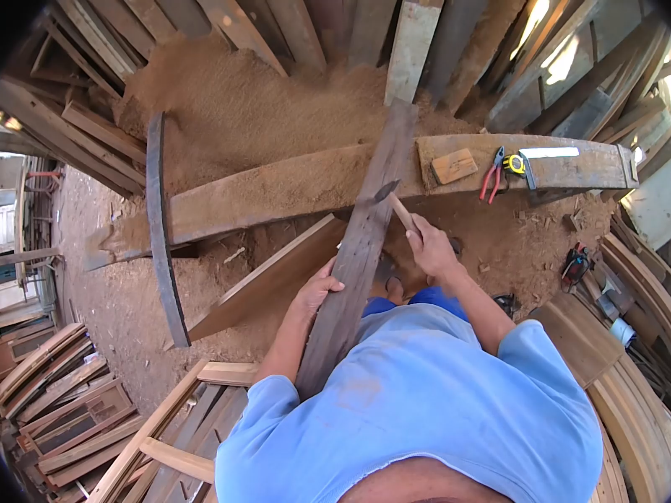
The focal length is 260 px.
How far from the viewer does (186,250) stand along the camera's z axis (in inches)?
55.28

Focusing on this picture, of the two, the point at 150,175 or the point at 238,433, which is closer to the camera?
the point at 238,433

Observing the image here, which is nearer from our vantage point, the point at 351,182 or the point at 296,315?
the point at 296,315

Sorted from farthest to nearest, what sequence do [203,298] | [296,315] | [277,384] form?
[203,298] > [296,315] > [277,384]

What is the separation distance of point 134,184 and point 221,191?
1.362 meters

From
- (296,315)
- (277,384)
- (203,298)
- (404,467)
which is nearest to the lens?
(404,467)

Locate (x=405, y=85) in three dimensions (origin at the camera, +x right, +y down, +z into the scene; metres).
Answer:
(0.277, -0.691, 0.881)

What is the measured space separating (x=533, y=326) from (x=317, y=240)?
709mm

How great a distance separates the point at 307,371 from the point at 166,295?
0.663 m

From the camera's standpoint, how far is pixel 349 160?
0.704m

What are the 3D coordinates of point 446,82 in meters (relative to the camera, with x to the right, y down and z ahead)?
(0.471, -0.748, 0.879)

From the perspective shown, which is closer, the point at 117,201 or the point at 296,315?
the point at 296,315

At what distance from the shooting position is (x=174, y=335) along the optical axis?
2.620 ft

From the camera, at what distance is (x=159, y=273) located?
0.805m

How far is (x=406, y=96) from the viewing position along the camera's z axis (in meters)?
0.938

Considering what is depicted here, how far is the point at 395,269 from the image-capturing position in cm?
126.7

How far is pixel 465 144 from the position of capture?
654 mm

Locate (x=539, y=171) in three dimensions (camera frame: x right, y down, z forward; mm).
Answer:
(647, -265, 607)

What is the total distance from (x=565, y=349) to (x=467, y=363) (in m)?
1.267

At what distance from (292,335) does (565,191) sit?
1.220 metres

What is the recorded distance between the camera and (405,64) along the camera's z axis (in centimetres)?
77.8

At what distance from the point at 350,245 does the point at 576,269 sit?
1471 mm

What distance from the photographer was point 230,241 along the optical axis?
1.453 metres
